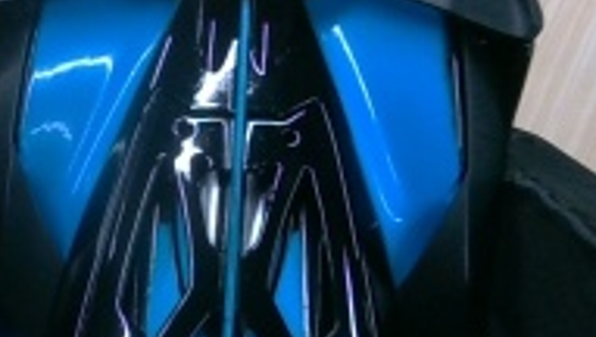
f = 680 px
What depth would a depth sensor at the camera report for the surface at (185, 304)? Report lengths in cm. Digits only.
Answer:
7.8
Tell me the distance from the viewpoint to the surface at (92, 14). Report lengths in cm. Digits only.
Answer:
7.6
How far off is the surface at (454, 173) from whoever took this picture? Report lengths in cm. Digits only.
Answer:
8.3
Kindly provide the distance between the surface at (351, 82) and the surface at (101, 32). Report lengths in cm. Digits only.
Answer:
3.0
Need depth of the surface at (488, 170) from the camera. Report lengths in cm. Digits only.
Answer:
8.4
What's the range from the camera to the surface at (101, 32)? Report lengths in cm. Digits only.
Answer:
7.7
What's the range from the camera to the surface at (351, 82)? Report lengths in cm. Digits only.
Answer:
8.1
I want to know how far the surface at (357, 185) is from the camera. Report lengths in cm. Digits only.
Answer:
8.1
